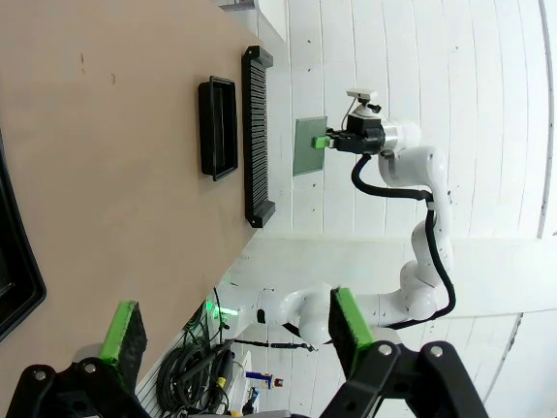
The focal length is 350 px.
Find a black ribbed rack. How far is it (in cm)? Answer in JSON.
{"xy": [257, 58], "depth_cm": 84.4}
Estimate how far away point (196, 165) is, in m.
0.607
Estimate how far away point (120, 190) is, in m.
0.397
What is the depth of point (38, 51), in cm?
25.4
